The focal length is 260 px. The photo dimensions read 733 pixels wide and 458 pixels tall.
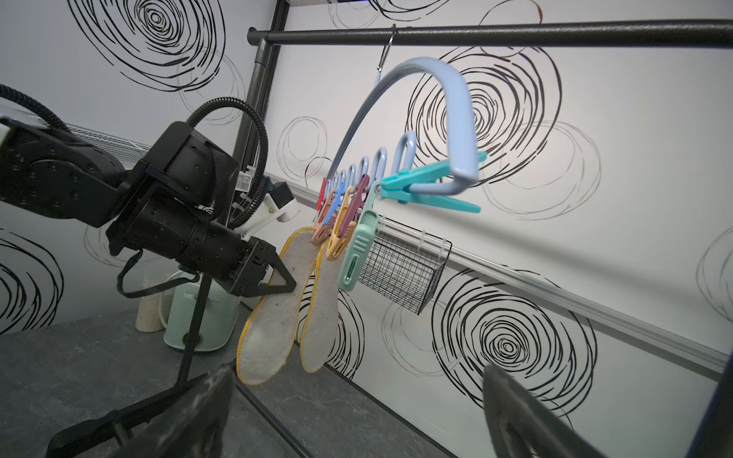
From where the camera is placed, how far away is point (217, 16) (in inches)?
27.92

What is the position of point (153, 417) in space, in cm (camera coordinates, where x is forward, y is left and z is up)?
(43.8, 35.2, -30.3)

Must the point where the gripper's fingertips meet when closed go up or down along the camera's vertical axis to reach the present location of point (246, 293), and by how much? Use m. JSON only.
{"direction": "down", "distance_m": 0.024}

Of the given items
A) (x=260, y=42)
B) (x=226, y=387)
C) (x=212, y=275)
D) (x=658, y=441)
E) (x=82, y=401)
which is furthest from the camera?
(x=658, y=441)

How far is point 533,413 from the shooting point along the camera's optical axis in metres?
0.07

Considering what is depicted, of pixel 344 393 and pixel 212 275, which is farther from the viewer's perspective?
pixel 344 393

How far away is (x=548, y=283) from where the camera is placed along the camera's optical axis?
1.730ft

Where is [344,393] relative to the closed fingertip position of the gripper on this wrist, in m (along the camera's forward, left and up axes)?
(0.532, 0.037, -0.327)

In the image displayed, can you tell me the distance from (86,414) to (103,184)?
0.43 meters

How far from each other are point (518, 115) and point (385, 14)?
0.43 m

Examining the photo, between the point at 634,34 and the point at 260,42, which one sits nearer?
the point at 634,34

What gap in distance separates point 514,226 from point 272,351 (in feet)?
1.72

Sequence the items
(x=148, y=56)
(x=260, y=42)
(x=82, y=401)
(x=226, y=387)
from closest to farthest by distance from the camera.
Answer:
(x=226, y=387) < (x=260, y=42) < (x=82, y=401) < (x=148, y=56)

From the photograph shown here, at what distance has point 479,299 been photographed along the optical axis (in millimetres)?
595

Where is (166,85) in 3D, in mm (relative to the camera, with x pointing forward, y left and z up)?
(656, 495, 341)

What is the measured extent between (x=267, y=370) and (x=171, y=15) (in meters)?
0.79

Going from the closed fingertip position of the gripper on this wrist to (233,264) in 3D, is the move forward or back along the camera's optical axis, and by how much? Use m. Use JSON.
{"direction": "forward", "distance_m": 0.207}

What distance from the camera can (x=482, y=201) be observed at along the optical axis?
1.904 ft

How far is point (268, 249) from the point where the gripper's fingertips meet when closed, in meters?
0.25

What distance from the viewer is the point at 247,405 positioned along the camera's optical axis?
0.52 metres

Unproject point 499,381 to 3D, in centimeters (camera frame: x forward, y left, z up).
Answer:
(8.5, -4.7, -4.7)

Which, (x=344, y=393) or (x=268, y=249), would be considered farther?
(x=344, y=393)

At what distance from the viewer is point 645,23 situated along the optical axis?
0.19 meters

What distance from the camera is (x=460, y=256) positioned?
58.2cm

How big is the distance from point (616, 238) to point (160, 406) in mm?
871

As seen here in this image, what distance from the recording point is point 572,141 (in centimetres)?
50.2

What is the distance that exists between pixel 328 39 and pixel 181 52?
1.858ft
